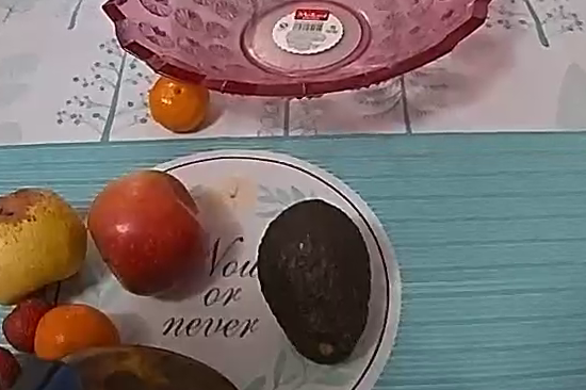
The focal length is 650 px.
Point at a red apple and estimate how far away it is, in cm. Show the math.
Location: (145, 225)
Endpoints: (120, 176), (176, 283)
Span in the image = √((176 - 120)² + (283 - 176)²) = 121 px
Actual span ≈ 6.5 cm
Distance = focal length · actual span / span in the image = 650 · 6.5 / 121 = 34.9 cm
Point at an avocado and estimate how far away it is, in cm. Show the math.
Location: (311, 263)
Endpoints: (313, 199), (313, 360)
Span in the image = 360 - 199 = 161 px
Actual span ≈ 8.0 cm
Distance = focal length · actual span / span in the image = 650 · 8.0 / 161 = 32.3 cm
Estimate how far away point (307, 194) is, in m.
0.398
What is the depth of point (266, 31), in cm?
49.5
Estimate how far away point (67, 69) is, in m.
0.481
